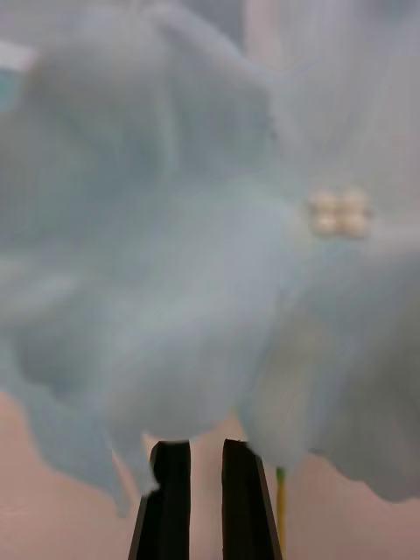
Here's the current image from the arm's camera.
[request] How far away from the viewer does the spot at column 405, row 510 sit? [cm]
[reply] Around 13.0 centimeters.
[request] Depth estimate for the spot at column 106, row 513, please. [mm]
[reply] It's 132 millimeters away.
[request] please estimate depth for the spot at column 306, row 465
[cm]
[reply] About 13.2 centimeters from the camera.
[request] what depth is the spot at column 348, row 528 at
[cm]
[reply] It's roughly 12.9 centimeters from the lens.
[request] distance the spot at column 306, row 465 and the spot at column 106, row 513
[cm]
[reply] It comes to 8.0 centimeters.
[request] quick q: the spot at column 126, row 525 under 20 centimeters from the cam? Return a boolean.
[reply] True
